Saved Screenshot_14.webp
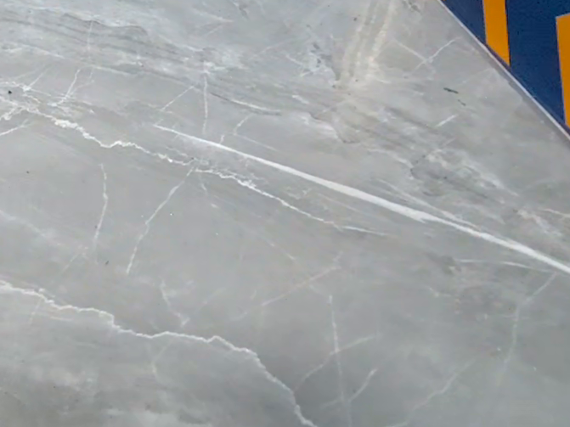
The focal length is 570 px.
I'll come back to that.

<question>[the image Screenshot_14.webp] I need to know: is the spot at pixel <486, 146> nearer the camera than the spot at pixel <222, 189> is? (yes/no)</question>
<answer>No.</answer>
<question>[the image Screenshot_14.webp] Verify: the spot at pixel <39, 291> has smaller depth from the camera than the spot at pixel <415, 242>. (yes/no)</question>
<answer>Yes.</answer>
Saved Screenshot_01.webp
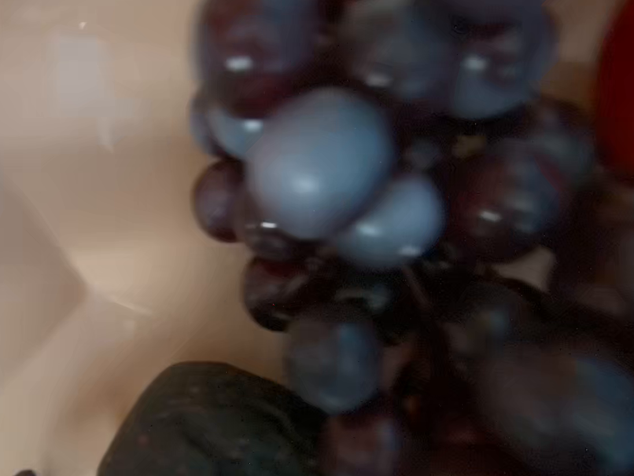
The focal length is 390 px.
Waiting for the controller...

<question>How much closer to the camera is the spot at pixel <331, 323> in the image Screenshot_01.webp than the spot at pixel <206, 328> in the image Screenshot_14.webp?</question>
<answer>14.7 cm.</answer>
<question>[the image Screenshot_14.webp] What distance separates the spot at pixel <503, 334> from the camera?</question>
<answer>24.4 cm.</answer>
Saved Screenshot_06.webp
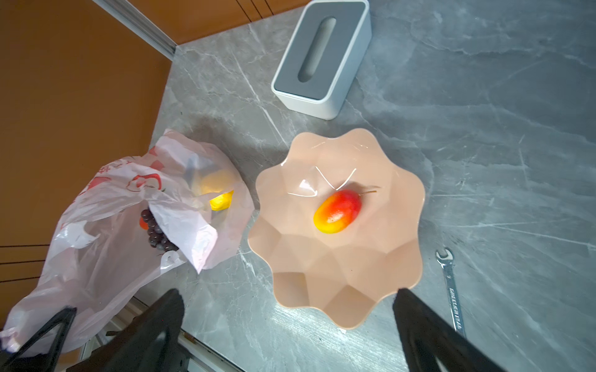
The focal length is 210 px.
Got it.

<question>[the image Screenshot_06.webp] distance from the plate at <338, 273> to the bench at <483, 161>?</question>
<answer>24.4 cm.</answer>
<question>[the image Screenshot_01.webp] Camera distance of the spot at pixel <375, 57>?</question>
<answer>5.6 cm.</answer>
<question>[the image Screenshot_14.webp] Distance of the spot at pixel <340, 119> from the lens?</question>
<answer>30.3 cm.</answer>
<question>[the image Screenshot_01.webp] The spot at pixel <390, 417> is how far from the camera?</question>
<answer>6.3 cm.</answer>
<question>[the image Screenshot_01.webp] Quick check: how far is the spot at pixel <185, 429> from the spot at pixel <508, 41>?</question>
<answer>7.9 cm.</answer>
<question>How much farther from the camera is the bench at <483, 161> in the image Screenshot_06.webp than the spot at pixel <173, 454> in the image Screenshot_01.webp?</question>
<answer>21.2 cm.</answer>
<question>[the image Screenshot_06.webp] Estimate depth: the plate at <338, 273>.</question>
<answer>31.1 cm.</answer>
